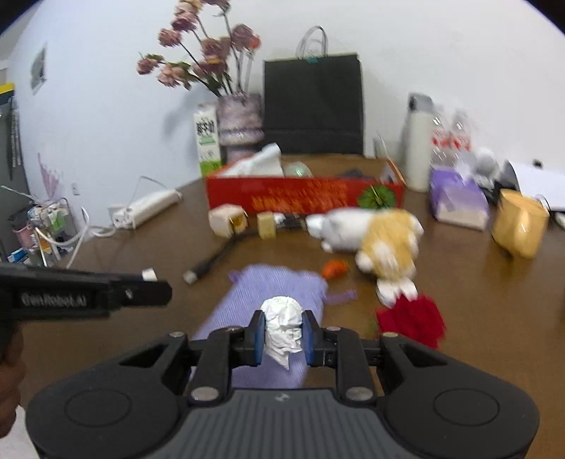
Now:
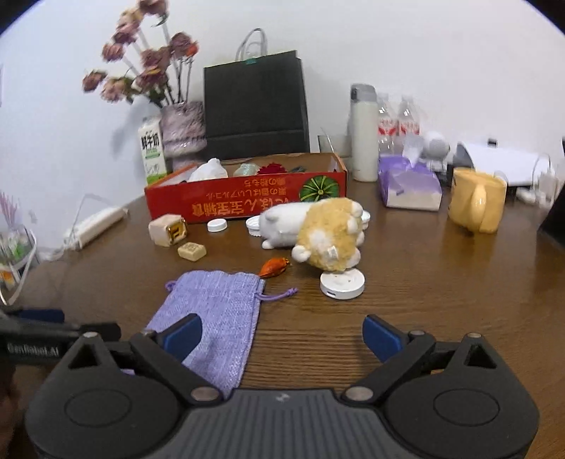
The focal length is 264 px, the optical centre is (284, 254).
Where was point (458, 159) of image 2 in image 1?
[504, 176]
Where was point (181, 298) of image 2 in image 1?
[247, 291]
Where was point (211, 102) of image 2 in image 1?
[270, 96]
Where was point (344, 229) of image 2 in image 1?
[404, 243]
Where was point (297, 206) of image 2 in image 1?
[358, 212]
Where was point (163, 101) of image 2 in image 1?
[222, 91]
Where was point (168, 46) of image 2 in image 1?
[229, 37]
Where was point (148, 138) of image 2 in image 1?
[204, 125]
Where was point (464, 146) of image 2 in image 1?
[511, 164]
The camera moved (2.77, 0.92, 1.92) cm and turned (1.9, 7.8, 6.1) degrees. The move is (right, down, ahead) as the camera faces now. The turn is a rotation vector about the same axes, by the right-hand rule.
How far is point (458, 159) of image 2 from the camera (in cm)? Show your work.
In image 1: (504, 176)
Lens distortion: too large to triangulate
Depth ≈ 58.7 cm
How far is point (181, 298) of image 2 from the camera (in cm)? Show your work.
In image 1: (247, 291)
Lens distortion: too large to triangulate
Depth ≈ 22.6 cm
